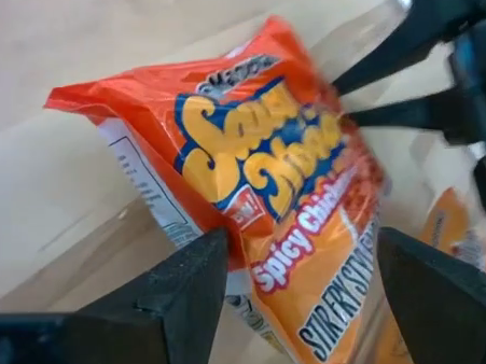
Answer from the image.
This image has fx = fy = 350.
<question>To end up at the red-orange Spicy Chicken packet seen at (244, 159), does the orange Maruchan noodle packet seen at (449, 233) have to move farther from the camera or closer to it?</question>
<answer>Closer.</answer>
<question>which way does the orange Maruchan noodle packet seen at (449, 233) need to move to get to the red-orange Spicy Chicken packet seen at (244, 159)? left or right?</question>
<answer>Left.</answer>
<question>Which direction in the image, down or up, should the red-orange Spicy Chicken packet seen at (244, 159) be moved toward the orange Maruchan noodle packet seen at (449, 233)?</question>
<answer>Down.</answer>
